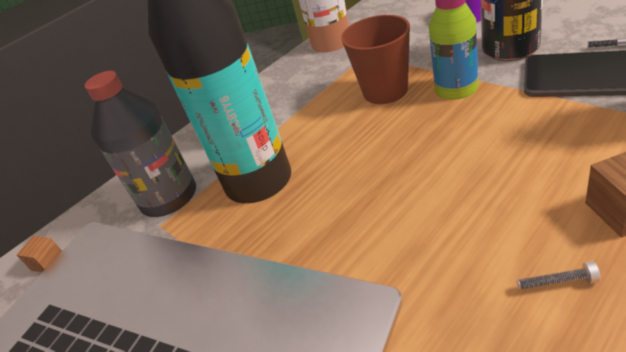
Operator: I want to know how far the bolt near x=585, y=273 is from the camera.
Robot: 38 cm
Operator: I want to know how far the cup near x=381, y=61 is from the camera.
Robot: 56 cm
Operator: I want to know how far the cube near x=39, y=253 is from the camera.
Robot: 52 cm
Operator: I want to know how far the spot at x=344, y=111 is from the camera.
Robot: 62 cm
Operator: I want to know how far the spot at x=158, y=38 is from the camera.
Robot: 42 cm
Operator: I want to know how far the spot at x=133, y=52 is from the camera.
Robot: 152 cm
